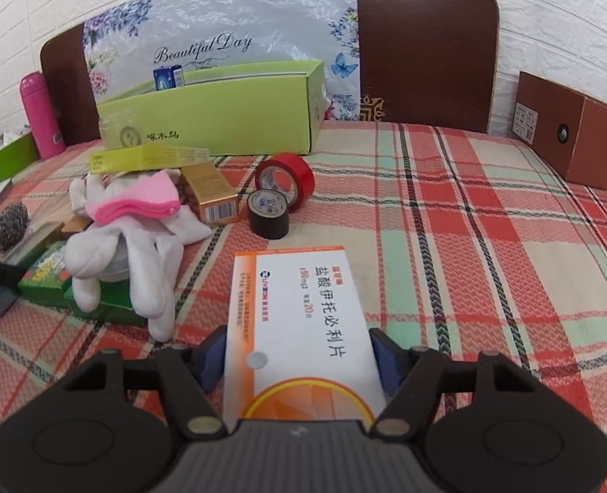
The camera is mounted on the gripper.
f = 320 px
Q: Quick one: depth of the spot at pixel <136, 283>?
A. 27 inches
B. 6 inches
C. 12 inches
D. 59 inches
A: B. 6 inches
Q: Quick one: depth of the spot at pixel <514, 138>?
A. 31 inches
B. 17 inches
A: B. 17 inches
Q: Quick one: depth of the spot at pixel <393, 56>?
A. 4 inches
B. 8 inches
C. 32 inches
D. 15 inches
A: D. 15 inches
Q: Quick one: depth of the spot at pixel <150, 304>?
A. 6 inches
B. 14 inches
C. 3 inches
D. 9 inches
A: A. 6 inches
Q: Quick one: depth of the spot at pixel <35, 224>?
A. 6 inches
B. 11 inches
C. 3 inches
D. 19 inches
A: B. 11 inches
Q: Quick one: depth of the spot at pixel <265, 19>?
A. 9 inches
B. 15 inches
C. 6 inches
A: B. 15 inches
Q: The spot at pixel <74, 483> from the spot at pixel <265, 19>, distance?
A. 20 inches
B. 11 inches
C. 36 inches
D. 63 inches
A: A. 20 inches
